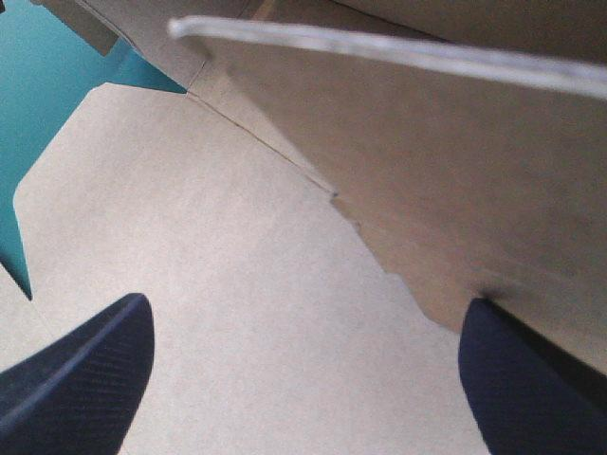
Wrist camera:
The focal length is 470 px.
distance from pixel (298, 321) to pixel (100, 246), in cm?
15.8cm

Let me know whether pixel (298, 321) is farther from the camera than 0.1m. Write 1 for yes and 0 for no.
1

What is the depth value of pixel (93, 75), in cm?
38.1cm

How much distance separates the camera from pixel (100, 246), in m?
0.316m

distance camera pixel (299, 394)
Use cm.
22.5cm

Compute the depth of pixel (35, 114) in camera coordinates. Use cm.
39.9cm

